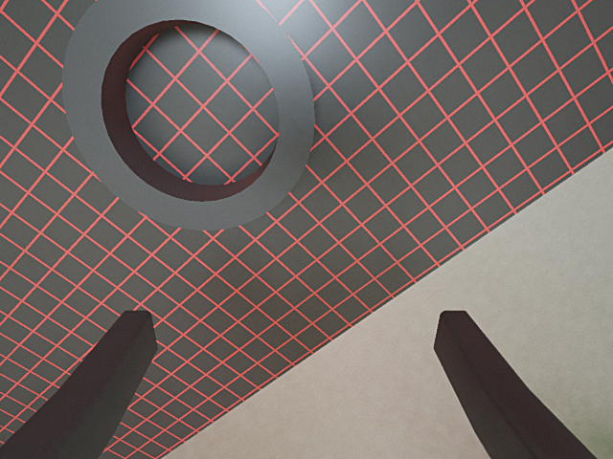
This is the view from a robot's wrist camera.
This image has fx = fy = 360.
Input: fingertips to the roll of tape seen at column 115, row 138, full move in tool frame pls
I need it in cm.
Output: 8.2 cm to the left, 3.4 cm up, 9.3 cm forward
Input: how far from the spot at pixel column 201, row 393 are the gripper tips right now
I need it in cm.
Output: approx. 20.8 cm
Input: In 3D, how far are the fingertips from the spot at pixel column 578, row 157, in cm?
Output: approx. 18.8 cm
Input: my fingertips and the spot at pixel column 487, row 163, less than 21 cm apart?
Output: yes
